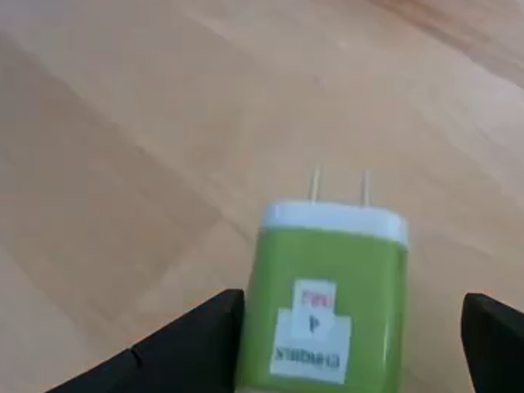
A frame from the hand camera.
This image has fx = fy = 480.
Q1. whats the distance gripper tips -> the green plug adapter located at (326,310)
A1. 0.021 m.

